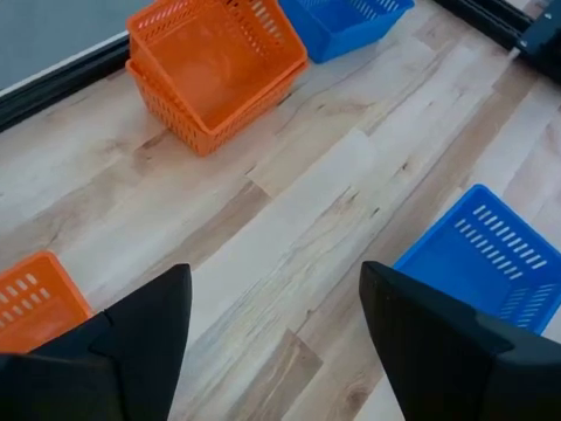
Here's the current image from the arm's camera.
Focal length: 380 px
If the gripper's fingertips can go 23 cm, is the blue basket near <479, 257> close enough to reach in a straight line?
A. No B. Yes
A
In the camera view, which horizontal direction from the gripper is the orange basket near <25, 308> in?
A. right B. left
B
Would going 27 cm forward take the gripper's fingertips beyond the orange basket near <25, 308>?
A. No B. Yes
B
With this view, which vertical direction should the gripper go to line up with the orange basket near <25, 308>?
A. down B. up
A
